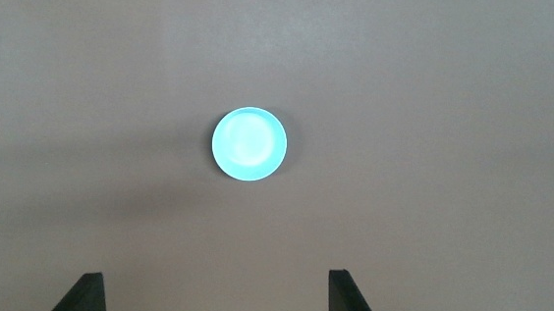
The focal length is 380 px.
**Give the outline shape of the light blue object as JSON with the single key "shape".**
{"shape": "circle"}

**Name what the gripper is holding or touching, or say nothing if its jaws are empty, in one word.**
Nothing

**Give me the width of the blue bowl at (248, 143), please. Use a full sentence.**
The width of the blue bowl at (248, 143) is 12.4 centimetres.

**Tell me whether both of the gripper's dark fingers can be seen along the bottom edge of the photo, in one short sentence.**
Yes, both dark fingers are visible at the bottom edge.

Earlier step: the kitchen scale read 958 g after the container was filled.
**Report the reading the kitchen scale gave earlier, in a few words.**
958 g

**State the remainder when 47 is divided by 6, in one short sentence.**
The remainder is 5.

